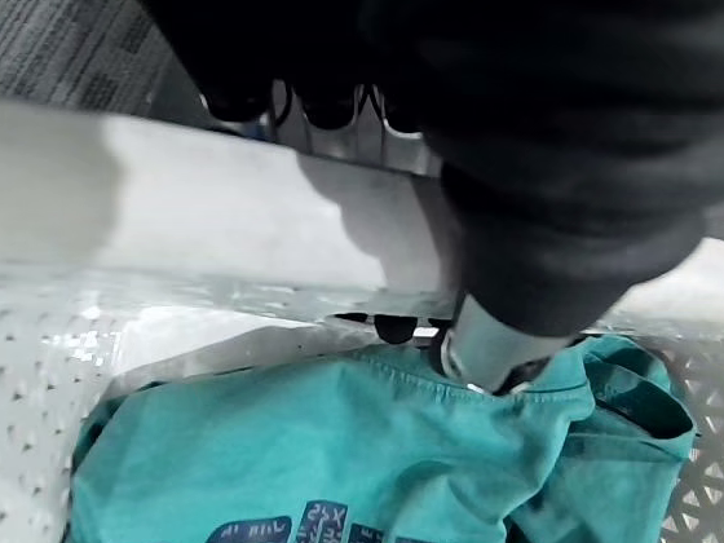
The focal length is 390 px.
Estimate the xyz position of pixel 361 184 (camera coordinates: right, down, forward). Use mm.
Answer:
(0, -16, 72)

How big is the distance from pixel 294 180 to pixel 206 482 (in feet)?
0.462

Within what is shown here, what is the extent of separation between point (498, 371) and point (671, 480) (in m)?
0.137

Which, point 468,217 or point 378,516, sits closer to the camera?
point 468,217

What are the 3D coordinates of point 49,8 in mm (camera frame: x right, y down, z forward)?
(-471, -398, 617)

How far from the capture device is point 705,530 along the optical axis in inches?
6.50

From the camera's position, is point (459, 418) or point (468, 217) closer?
point (468, 217)

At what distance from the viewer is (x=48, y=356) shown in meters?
0.152

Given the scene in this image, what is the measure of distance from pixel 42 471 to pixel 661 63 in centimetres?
20.8

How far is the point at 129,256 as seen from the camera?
67 mm

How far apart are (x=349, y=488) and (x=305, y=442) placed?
28 mm

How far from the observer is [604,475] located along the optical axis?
0.165 metres

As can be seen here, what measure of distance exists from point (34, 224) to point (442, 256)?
66 mm

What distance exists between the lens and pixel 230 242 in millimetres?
69

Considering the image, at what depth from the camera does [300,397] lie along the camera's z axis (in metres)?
0.171

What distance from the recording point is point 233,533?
15.9 centimetres

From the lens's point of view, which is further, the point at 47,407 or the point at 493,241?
the point at 47,407

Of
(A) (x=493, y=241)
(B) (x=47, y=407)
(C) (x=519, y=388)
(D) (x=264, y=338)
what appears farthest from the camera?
(D) (x=264, y=338)

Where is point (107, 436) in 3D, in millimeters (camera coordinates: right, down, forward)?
(-100, 65, 161)

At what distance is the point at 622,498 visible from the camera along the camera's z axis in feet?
0.528

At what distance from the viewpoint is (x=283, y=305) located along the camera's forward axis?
0.104m

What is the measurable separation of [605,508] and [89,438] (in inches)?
8.57

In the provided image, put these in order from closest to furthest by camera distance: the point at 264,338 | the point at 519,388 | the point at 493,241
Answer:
the point at 493,241
the point at 519,388
the point at 264,338
